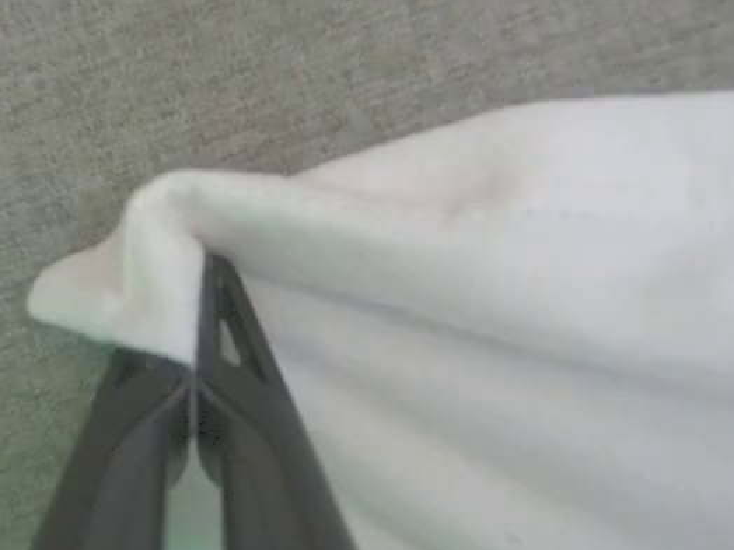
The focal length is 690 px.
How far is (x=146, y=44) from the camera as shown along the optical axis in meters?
0.09

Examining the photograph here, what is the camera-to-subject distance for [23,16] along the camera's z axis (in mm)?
84

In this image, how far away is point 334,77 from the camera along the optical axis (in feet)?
0.30

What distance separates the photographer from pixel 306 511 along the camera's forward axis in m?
0.07

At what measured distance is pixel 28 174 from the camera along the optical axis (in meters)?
0.08

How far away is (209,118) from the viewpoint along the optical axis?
8.8cm

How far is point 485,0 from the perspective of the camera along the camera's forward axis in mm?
93

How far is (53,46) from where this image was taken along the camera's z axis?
0.09 metres

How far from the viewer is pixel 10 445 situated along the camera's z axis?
8.4 centimetres
